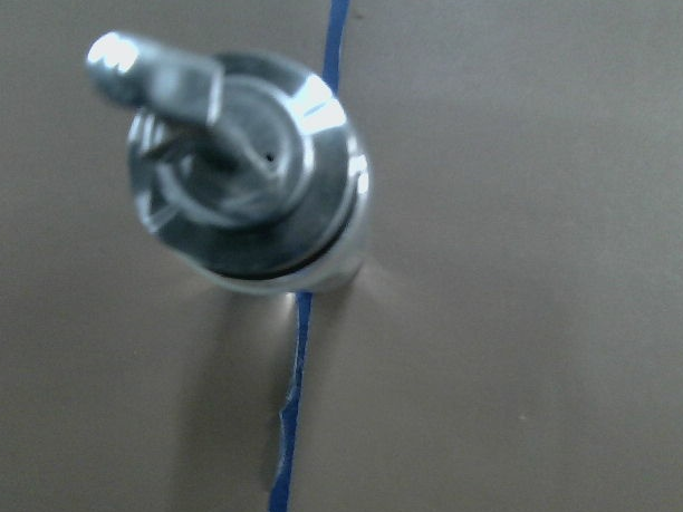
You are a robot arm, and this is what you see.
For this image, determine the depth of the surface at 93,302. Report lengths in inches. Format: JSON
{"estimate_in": 11.1}
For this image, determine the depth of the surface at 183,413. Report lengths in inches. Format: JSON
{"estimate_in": 11.0}
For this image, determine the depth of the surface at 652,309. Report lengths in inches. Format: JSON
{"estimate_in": 10.9}
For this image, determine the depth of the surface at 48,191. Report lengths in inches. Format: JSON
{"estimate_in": 11.2}
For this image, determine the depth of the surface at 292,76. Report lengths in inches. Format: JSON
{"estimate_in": 5.4}
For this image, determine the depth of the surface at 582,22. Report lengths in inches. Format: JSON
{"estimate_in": 11.2}
